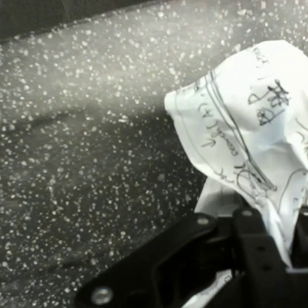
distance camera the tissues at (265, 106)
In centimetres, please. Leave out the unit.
12.1

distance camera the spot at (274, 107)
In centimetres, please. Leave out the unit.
12.0

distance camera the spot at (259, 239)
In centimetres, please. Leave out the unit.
9.4

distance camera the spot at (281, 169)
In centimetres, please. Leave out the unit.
12.2

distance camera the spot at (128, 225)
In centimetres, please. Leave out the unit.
18.9

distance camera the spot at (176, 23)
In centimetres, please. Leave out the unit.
16.4

